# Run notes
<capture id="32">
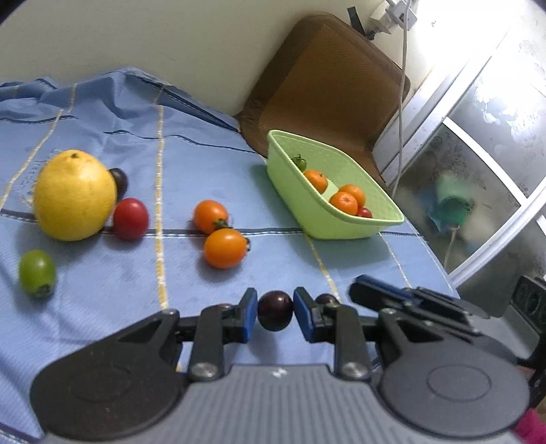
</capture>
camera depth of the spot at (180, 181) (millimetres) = 244
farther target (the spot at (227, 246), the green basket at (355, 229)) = green basket at (355, 229)
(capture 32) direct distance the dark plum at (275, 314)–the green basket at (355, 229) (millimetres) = 167
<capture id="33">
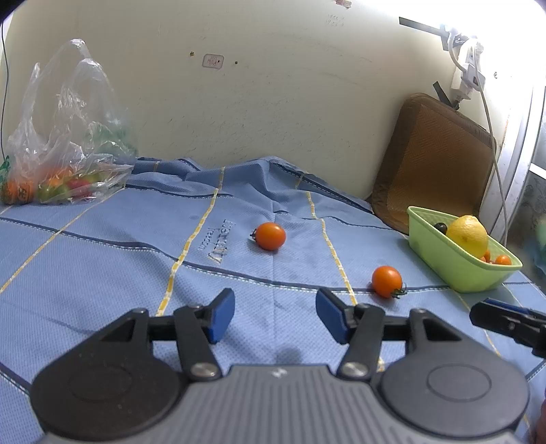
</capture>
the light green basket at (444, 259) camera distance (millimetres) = 272
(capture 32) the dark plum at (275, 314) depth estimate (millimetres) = 139
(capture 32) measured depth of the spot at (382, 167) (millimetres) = 683
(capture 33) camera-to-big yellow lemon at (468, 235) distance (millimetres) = 257
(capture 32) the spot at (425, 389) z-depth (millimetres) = 48
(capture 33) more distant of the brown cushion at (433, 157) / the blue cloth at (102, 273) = brown cushion
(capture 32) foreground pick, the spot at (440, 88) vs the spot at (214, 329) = spot at (214, 329)
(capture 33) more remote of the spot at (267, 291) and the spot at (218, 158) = spot at (218, 158)
